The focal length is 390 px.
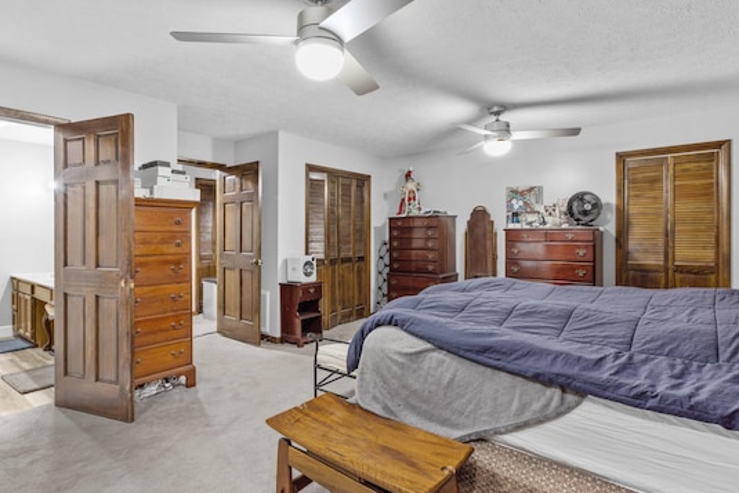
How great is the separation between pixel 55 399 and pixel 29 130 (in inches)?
129

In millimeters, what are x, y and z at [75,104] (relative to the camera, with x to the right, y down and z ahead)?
(-2369, -1143, 2992)

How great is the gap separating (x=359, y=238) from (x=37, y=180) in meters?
4.35

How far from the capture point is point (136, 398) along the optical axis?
294cm

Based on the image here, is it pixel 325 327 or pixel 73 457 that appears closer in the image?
pixel 73 457

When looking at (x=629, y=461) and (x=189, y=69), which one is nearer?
(x=629, y=461)

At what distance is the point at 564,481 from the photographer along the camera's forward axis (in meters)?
1.44

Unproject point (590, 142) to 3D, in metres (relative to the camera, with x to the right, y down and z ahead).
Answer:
(2.53, -1.20, 4.73)

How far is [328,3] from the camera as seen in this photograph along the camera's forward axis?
199 cm

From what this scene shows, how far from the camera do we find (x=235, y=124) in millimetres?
4240

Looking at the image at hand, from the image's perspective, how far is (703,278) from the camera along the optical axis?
423cm

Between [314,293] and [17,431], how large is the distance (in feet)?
9.41

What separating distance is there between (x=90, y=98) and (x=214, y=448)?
2.89 m

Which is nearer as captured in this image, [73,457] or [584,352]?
[584,352]

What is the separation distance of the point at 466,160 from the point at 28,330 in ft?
19.0

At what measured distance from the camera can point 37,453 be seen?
7.17 ft

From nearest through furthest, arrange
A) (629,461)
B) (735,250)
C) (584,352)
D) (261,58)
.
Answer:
1. (629,461)
2. (584,352)
3. (261,58)
4. (735,250)

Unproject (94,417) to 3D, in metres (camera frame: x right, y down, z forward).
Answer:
(-1.94, 1.21, 2.65)

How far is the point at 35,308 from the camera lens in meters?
4.15

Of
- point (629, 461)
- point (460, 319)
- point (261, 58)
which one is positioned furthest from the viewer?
point (261, 58)

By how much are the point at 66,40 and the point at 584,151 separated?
16.5 ft

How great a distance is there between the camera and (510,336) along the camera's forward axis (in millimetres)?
1831

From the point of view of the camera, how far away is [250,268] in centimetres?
463
